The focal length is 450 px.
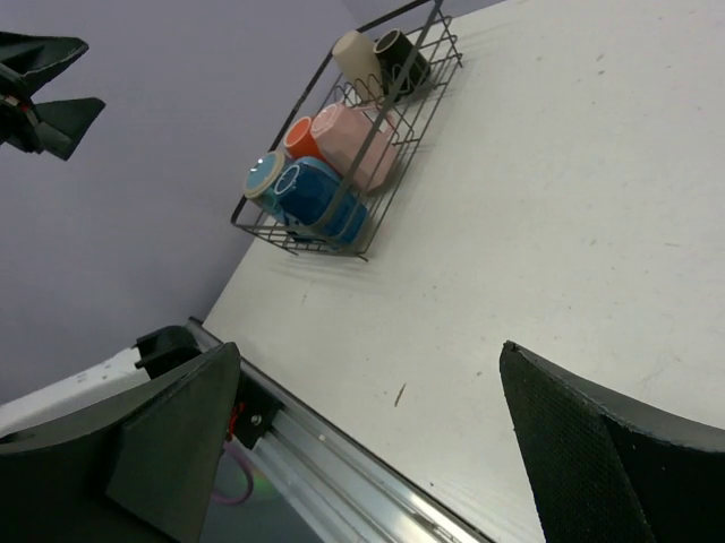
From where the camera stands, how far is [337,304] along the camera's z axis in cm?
60.5

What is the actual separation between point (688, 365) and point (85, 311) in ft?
2.748

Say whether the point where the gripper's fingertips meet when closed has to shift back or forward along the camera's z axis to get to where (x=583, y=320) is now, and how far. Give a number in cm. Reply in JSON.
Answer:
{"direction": "forward", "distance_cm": 22.6}

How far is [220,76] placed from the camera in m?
0.818

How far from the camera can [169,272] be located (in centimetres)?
82.7

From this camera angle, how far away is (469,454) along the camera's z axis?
0.385 m

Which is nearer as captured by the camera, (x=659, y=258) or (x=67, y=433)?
(x=67, y=433)

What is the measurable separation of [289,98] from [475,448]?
78.1 centimetres

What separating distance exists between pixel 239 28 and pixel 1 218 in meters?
0.514

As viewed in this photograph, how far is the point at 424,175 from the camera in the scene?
61.7 centimetres

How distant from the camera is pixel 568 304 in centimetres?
39.2

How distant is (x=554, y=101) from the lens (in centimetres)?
52.5

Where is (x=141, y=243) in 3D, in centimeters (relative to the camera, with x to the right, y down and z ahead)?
(-41.0, -6.2, 78.8)

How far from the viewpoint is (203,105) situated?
0.809 m

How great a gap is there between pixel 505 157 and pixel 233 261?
58.6cm

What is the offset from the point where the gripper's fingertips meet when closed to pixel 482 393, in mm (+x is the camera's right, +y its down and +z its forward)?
(102, 86, 255)

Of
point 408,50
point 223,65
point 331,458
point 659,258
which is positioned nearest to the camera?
point 659,258

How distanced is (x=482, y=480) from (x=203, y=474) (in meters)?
0.309

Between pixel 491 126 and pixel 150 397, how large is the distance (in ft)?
1.874

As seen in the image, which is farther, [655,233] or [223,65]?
[223,65]

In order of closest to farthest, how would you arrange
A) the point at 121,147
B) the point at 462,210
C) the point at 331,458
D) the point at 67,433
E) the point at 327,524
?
the point at 67,433 → the point at 327,524 → the point at 331,458 → the point at 462,210 → the point at 121,147

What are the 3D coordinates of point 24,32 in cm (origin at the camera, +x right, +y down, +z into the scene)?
(-50.1, -35.6, 63.8)

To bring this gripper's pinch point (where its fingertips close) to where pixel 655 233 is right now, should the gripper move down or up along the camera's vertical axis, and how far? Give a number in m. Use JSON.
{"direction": "up", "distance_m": 0.056}

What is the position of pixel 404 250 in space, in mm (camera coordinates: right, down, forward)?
(42, -36, 568)

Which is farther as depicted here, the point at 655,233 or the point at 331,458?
the point at 331,458

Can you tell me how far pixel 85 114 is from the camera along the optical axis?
1.577ft

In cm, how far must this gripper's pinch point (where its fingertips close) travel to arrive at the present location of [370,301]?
41.4
